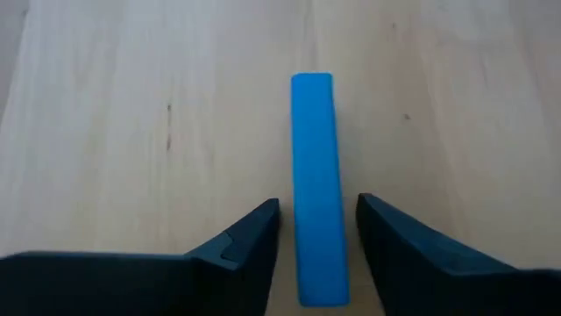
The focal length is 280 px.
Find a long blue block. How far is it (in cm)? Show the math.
Location: (318, 204)
Edge pixels: (294, 190), (339, 188)
Span in pixels = √((339 − 294)² + (190 − 188)²) = 45 px
True span ≈ 1.4 cm
Distance from the camera = focal length × true span / span in pixels = 280 × 1.4 / 45 = 8.7 cm
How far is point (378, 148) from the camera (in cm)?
11.7
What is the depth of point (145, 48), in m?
0.130
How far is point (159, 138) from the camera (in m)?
0.119
